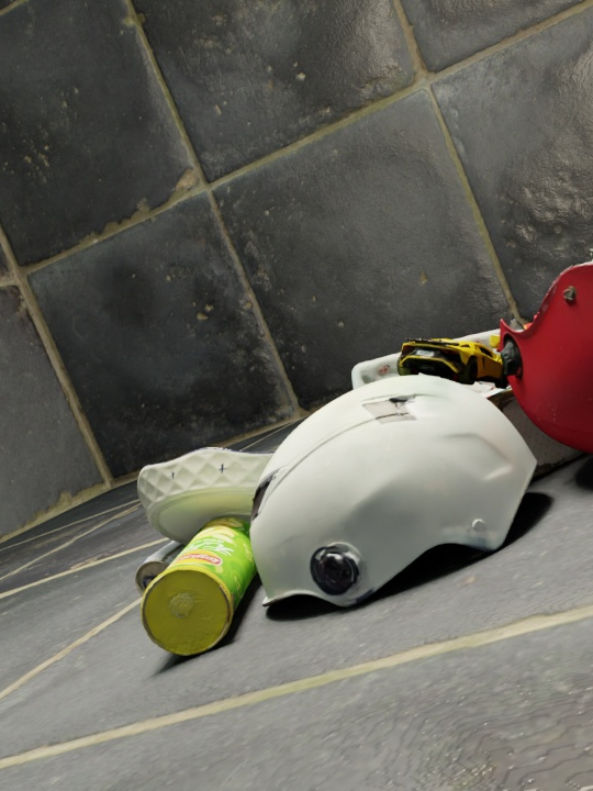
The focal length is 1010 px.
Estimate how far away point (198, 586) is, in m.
0.858
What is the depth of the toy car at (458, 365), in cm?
91.9
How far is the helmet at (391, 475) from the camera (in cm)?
84.5
